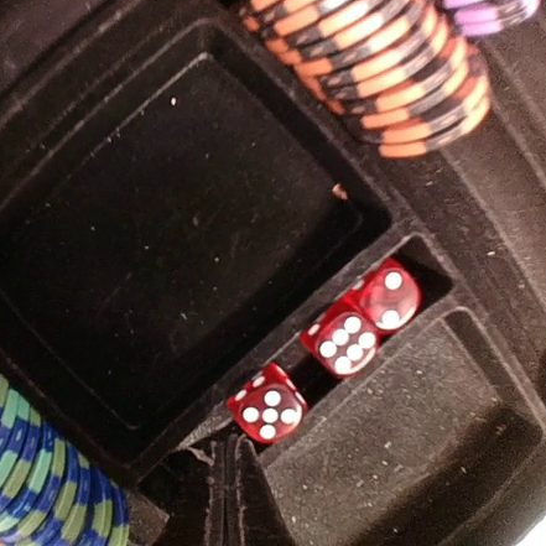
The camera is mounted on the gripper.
1. Can you confirm the small red die at pixel [268, 409] lies to the right of the end effector? Yes or no?
yes
2. I want to know how far the small red die at pixel [268, 409] is from the camera.
102 millimeters
3. What vertical jog, in the gripper's frame, puts the fingertips in line with the small red die at pixel [268, 409]?
up 5 millimeters
